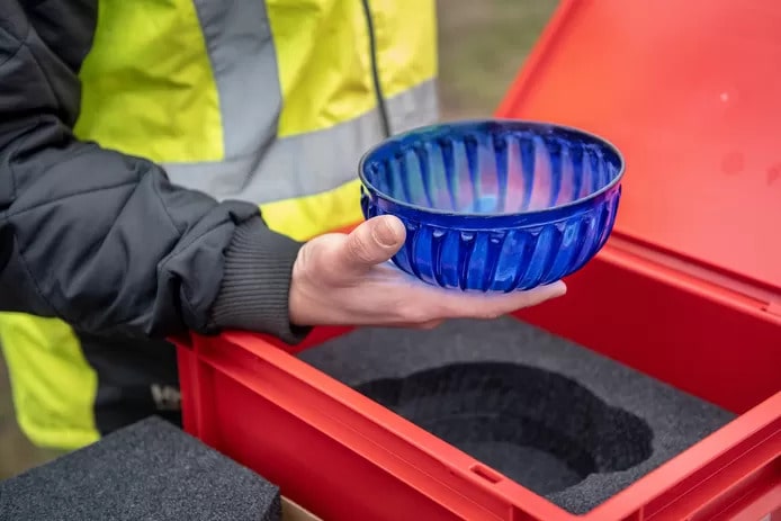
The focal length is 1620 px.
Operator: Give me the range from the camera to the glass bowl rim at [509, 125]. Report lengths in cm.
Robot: 113 cm
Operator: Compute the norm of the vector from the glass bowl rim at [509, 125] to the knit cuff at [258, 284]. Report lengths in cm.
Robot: 21 cm
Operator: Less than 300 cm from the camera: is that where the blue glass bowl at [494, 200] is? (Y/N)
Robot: Y
